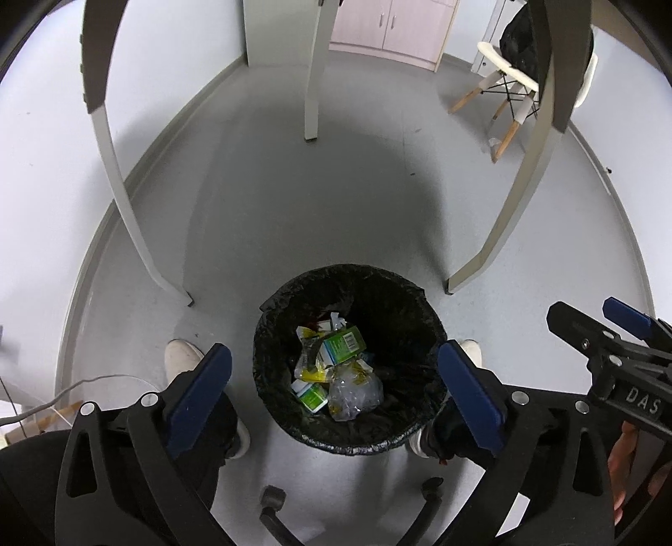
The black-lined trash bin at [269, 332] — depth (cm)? The depth is 31.0 centimetres.
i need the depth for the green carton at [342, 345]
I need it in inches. Its depth is about 16.6 inches.
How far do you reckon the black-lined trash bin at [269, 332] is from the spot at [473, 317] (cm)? Just about 53.7 centimetres.
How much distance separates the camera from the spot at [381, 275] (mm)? 350 millimetres, roughly.
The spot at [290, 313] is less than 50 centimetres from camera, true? yes
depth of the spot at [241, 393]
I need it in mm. 500 millimetres or so.
